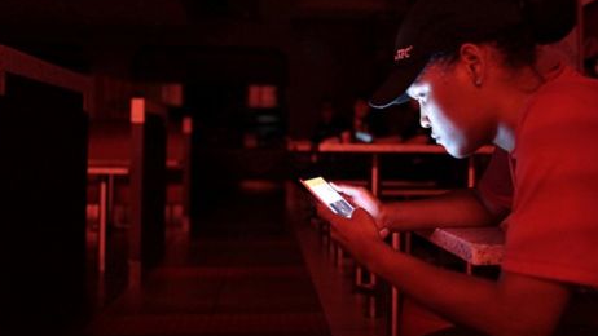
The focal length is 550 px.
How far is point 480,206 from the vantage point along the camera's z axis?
1114 millimetres

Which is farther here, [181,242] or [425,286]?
[181,242]

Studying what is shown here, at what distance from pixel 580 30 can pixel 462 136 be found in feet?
6.73

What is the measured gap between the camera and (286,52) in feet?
30.0

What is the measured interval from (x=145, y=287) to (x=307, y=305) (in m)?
0.98

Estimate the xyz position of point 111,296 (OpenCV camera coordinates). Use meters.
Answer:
(-0.99, 0.68, 2.99)

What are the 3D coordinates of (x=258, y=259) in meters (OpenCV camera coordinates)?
(-0.30, 0.67, 4.06)

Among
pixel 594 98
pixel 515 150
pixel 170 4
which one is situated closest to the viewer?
pixel 594 98

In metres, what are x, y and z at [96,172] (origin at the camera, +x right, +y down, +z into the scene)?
(-1.21, 0.03, 3.34)

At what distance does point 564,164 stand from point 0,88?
146 cm

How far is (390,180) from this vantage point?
3.71 meters

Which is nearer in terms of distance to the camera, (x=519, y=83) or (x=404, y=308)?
(x=519, y=83)

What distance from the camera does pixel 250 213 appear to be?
7017 millimetres

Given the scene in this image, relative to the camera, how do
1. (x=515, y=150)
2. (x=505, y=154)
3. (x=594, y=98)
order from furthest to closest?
1. (x=505, y=154)
2. (x=515, y=150)
3. (x=594, y=98)

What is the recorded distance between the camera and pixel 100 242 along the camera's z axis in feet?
11.7

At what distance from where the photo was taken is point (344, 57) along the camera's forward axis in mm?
9141

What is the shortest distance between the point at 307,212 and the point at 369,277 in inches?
77.1

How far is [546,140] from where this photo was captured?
62 centimetres

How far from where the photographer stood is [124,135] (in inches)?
231

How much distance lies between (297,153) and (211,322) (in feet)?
8.22

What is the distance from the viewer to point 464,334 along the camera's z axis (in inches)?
32.3

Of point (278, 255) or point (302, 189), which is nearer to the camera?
point (302, 189)

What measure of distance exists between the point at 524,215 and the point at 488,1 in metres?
0.31
